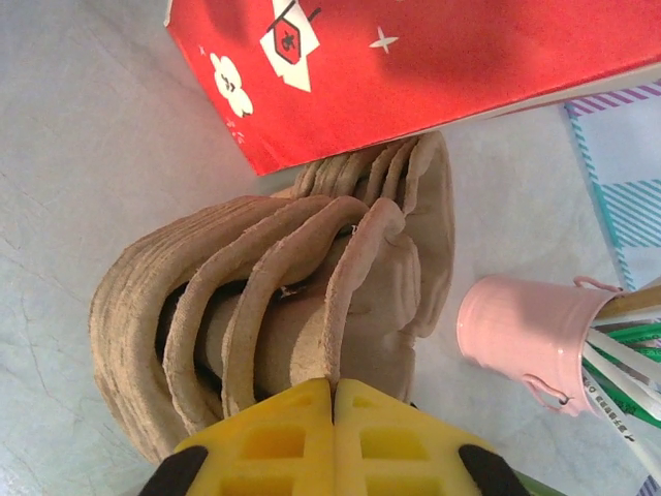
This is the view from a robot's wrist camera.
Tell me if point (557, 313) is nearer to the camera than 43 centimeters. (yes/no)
yes
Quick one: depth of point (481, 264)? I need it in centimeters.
around 38 centimeters
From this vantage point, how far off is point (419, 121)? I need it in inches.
around 5 inches
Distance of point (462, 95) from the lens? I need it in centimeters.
around 11 centimeters
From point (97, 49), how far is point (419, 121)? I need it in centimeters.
around 21 centimeters
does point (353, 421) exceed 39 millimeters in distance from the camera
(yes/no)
yes
